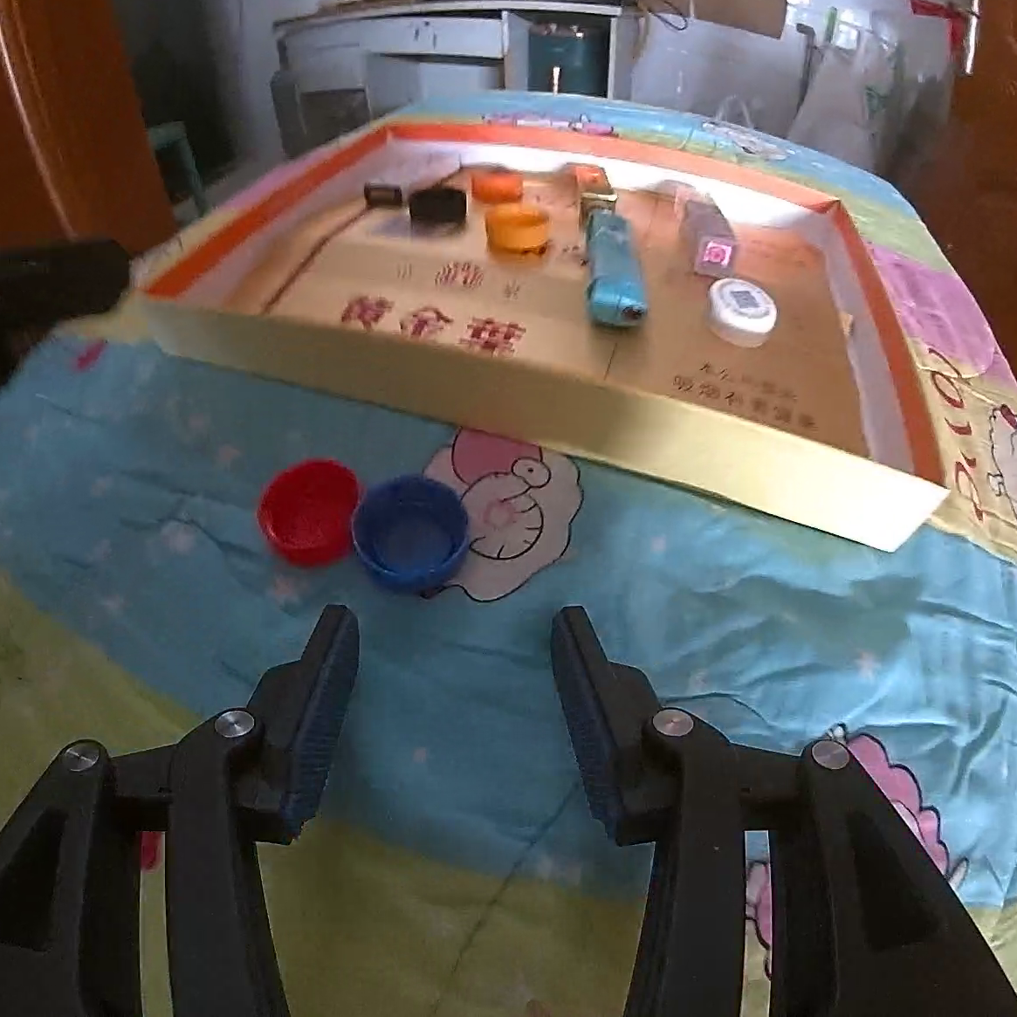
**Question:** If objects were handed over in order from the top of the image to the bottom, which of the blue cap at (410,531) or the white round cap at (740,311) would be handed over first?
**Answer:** the white round cap

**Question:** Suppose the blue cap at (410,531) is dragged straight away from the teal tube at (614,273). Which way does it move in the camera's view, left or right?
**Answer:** left

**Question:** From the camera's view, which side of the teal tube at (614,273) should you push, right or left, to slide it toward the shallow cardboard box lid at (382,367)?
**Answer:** right

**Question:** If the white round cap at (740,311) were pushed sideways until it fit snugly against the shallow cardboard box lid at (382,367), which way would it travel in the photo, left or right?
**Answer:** left

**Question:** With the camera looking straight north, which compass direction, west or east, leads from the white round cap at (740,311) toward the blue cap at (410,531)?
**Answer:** west

